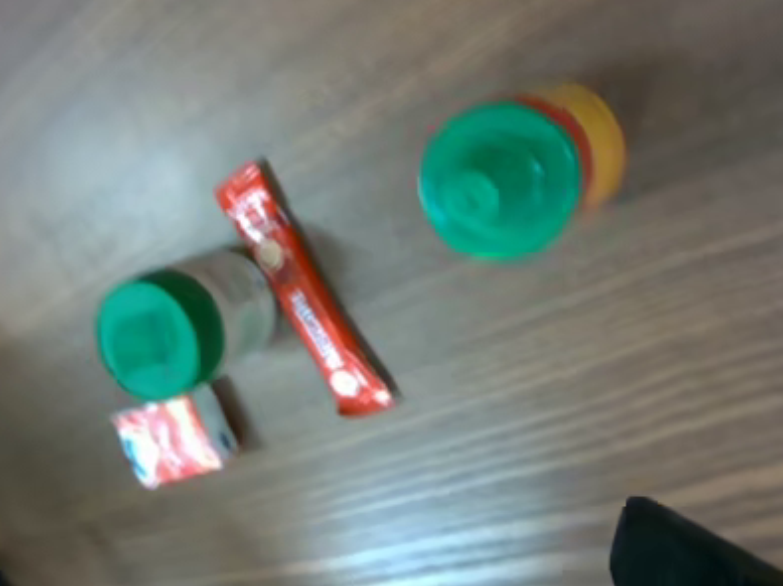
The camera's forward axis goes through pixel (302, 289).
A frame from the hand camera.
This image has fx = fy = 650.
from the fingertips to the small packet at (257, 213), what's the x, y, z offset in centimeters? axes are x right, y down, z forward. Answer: (-2.5, -7.8, 27.0)
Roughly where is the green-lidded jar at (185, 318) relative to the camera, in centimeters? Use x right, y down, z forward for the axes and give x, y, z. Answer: (-5.5, 1.4, 30.7)
